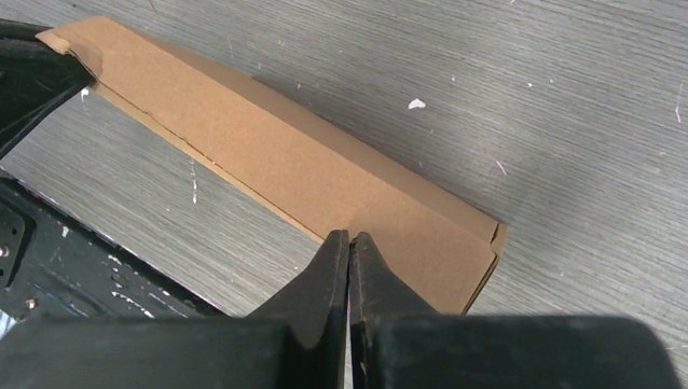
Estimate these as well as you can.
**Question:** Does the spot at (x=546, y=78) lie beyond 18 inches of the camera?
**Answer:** no

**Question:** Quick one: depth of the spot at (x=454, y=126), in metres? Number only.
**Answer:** 0.283

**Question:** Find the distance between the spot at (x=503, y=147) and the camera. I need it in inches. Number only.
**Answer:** 10.8

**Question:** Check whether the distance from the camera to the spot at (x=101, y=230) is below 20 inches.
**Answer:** yes

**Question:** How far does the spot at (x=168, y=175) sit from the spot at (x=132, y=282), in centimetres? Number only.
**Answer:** 9.3

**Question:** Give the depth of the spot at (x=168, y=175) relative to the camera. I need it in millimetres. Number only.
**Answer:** 359

